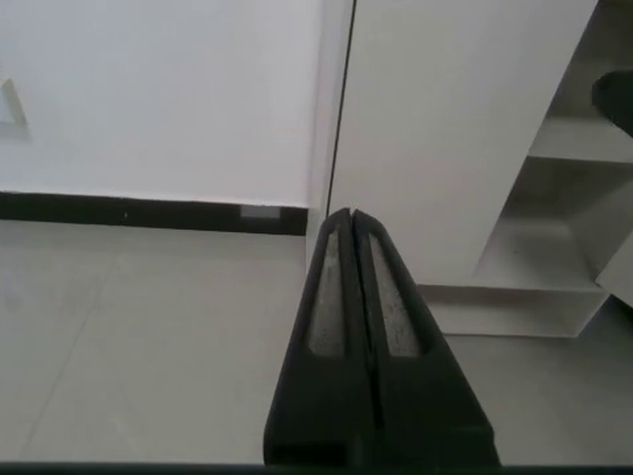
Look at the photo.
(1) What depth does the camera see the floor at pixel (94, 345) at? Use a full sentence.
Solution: By my estimate, the floor at pixel (94, 345) is 57.2 cm from the camera.
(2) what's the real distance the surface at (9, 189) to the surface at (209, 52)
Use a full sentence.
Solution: The Euclidean distance from the surface at (9, 189) to the surface at (209, 52) measures 40.0 cm.
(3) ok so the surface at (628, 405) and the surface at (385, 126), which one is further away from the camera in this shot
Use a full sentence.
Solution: Between the surface at (628, 405) and the surface at (385, 126), the object deeper in the scene is the surface at (628, 405).
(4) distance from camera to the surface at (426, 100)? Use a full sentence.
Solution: The surface at (426, 100) has a depth from the camera of 40.0 cm.
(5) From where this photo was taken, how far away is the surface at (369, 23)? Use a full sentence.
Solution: The camera sees the surface at (369, 23) at a depth of 35.4 cm.
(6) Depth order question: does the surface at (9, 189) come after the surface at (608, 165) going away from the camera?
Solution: yes
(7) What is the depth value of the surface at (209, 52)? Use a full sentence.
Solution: The camera sees the surface at (209, 52) at a depth of 57.2 cm.
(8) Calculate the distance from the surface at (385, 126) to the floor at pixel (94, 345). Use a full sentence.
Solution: Between the surface at (385, 126) and the floor at pixel (94, 345), the distance is 47.0 cm.
